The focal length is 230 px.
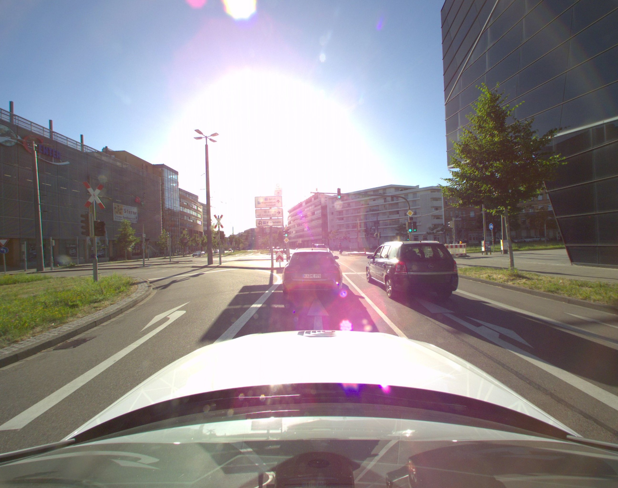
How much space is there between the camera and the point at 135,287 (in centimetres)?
939

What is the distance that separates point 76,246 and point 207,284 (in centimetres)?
5378

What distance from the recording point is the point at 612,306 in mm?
4960

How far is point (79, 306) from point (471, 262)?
58.0 feet

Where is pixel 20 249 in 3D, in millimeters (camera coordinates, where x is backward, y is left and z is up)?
(-36033, 45625, -1024)

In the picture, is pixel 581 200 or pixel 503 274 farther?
pixel 581 200

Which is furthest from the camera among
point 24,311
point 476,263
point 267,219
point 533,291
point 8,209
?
point 8,209

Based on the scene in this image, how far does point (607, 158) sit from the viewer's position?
30.6 feet

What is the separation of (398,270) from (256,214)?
1273 cm

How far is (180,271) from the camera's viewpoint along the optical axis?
57.3 feet

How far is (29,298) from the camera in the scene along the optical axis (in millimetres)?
7724

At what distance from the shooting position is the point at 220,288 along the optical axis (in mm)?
8934

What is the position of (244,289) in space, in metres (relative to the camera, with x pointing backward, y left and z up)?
(-8.41, 2.52, -1.67)

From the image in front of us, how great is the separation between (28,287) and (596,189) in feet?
87.6

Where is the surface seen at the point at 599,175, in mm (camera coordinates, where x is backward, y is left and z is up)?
(-9591, -11893, 2734)

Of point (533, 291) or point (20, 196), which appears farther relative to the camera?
point (20, 196)

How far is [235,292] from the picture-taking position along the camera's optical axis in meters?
7.91

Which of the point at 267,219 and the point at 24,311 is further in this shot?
the point at 267,219

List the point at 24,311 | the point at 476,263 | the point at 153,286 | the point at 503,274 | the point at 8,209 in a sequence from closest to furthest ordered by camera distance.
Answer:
the point at 24,311 → the point at 503,274 → the point at 153,286 → the point at 476,263 → the point at 8,209

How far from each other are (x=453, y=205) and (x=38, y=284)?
21.7 meters

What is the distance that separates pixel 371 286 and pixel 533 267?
8257 mm

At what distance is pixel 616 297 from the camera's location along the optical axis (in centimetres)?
545

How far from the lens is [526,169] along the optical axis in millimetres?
8063
